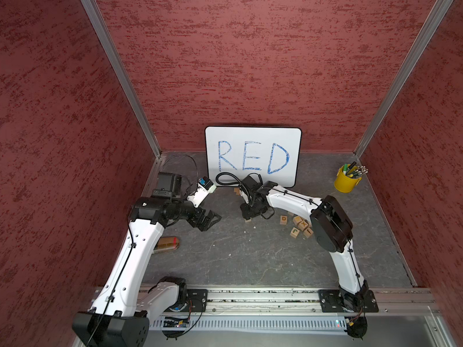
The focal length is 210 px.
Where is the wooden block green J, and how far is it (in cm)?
(295, 231), 90.0 cm
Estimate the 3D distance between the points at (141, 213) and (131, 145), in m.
0.653
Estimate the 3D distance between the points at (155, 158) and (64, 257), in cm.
71.2
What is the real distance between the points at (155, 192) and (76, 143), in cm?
36.8
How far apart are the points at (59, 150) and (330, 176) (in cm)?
112.3
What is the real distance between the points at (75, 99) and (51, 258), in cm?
48.7
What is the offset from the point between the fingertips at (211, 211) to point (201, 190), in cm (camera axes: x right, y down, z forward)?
-1.6, -8.0, -8.7
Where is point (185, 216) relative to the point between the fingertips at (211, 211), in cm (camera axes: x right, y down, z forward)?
-5.5, -0.9, -11.9
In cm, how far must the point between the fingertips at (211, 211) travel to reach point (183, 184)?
16.9
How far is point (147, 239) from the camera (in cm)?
44.7
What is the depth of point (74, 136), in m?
0.674
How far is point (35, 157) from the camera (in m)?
0.549
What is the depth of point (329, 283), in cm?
80.2
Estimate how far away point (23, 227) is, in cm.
52.1
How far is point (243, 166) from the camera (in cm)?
96.8
